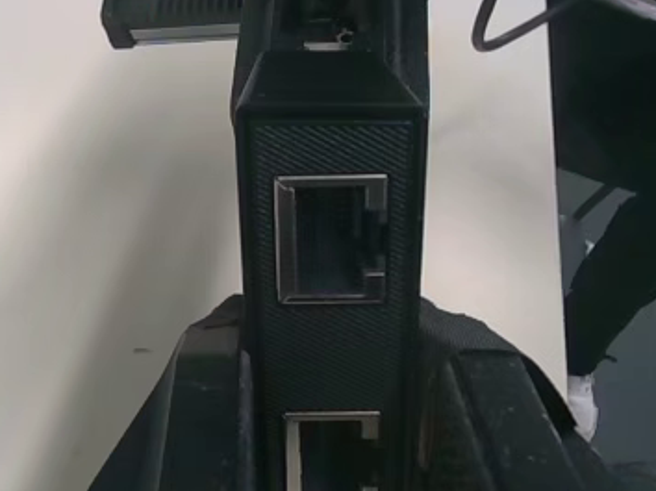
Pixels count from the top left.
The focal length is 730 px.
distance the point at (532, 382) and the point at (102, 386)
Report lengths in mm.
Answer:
191 mm
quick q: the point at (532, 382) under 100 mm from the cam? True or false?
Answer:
True
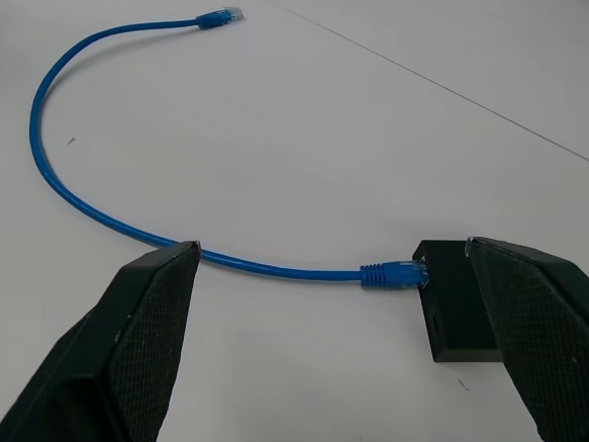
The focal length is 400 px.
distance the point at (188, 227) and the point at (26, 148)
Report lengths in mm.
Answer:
116 mm
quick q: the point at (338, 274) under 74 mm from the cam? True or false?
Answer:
False
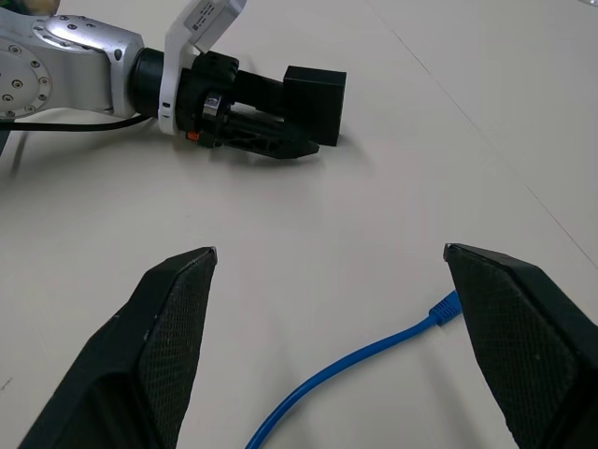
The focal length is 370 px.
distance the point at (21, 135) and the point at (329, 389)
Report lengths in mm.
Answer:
308 mm
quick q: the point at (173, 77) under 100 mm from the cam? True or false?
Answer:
False
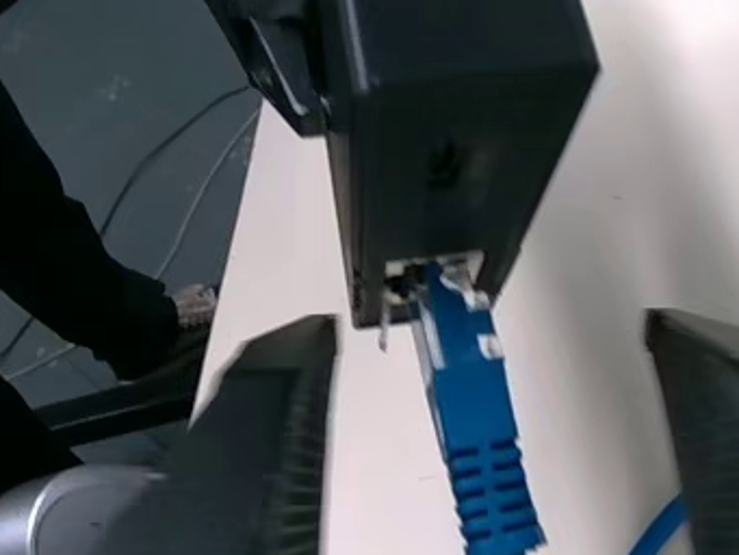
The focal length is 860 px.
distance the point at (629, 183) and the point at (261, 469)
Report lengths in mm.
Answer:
217 mm
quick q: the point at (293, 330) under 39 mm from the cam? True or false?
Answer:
False
